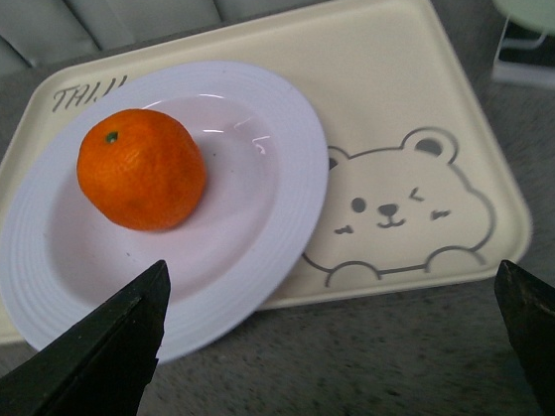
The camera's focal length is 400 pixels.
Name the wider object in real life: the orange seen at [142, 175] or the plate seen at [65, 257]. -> The plate.
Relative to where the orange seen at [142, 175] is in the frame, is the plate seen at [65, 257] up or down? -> Down.
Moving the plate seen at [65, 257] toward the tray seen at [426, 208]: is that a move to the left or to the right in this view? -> Right.
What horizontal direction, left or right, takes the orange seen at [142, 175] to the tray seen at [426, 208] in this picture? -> Right.
